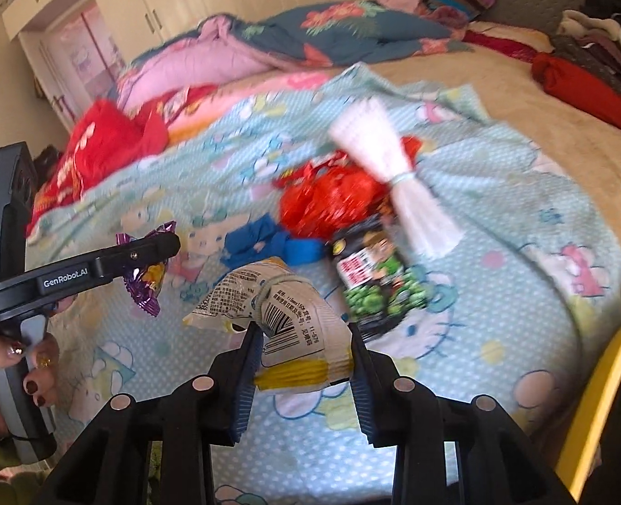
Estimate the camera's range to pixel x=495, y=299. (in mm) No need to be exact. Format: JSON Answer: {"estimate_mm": 158}
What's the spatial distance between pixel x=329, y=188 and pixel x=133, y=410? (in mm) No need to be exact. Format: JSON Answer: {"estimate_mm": 188}
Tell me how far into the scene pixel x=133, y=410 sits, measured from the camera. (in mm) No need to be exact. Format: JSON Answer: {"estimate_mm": 59}
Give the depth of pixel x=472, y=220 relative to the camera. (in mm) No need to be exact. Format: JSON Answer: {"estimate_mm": 203}
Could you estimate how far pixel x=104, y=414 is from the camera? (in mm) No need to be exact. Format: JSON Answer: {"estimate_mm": 54}
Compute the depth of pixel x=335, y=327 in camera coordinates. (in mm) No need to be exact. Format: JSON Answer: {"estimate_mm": 97}
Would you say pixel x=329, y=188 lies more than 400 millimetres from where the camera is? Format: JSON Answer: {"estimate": false}
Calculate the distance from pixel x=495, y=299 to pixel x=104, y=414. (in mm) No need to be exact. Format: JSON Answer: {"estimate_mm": 212}
